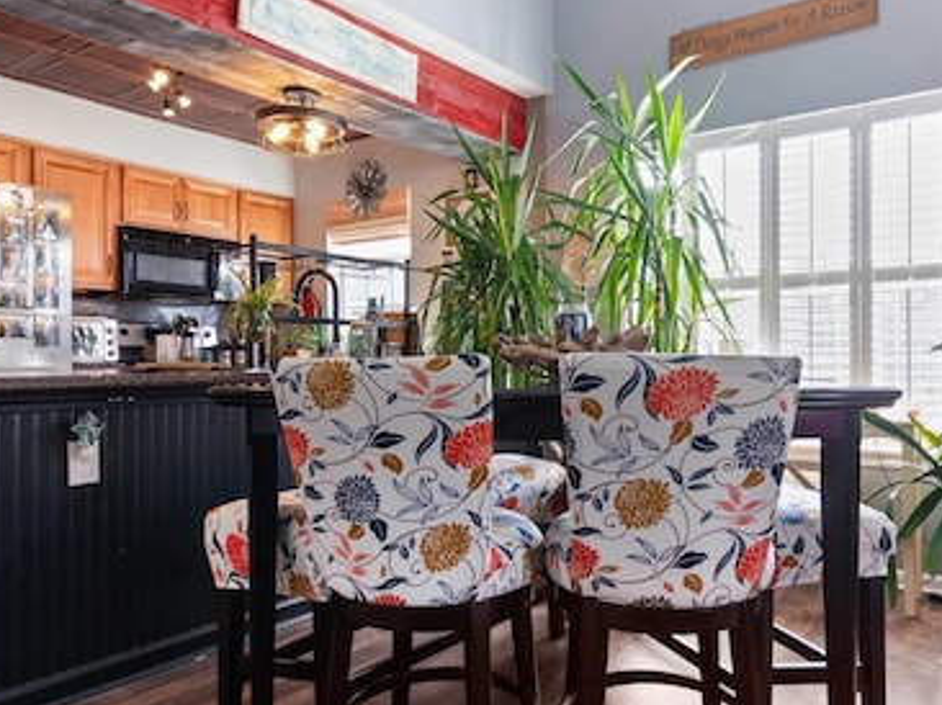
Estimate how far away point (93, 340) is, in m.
4.691
